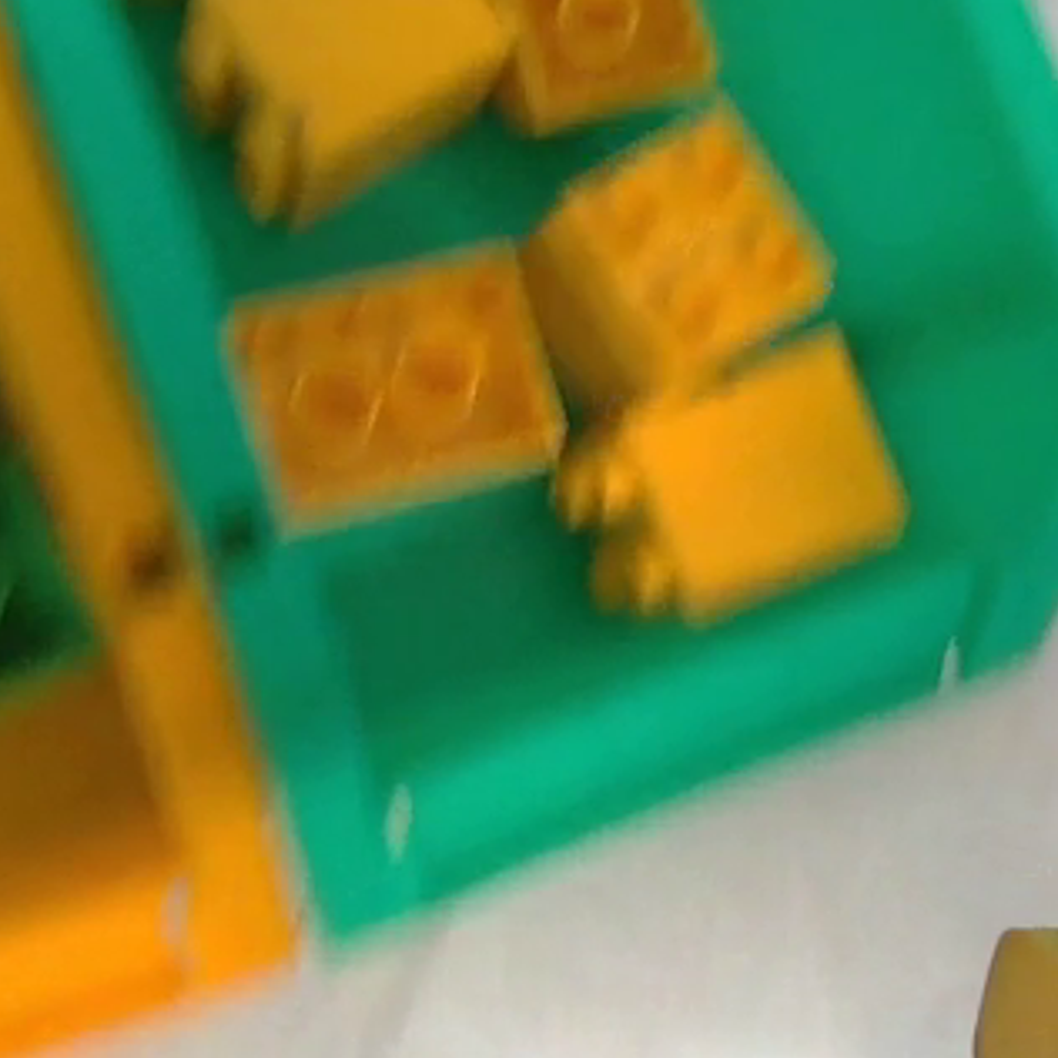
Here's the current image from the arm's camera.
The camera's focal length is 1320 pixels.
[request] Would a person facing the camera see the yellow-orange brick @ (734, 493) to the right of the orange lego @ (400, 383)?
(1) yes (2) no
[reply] (2)
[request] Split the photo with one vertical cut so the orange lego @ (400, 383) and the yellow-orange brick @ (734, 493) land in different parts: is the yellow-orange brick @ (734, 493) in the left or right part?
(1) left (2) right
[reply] (2)
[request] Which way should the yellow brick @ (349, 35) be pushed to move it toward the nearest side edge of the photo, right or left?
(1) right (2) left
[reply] (2)
